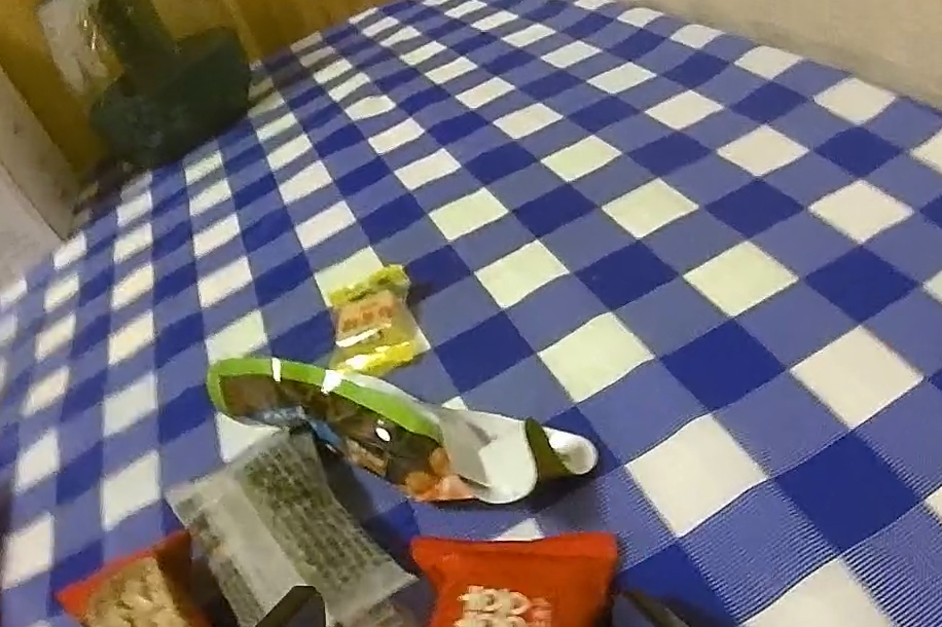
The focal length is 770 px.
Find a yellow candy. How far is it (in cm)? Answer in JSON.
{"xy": [374, 323], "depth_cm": 26.4}
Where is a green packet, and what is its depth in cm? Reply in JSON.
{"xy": [367, 429], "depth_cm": 20.7}
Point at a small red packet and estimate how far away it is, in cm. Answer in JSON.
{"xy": [131, 603], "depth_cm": 19.0}
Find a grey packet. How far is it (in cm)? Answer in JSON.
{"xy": [285, 531], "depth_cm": 19.6}
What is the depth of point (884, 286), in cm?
21.0
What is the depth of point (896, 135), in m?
0.254
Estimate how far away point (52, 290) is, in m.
0.435
